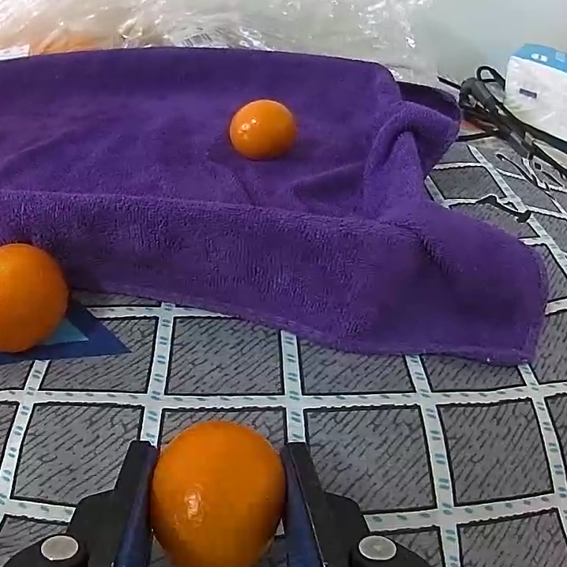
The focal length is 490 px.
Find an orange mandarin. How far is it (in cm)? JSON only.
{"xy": [216, 497], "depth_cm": 9.6}
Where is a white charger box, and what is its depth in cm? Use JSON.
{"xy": [557, 99], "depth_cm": 28.0}
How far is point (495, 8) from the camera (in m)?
0.357
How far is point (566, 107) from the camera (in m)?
0.278
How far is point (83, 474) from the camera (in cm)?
13.2
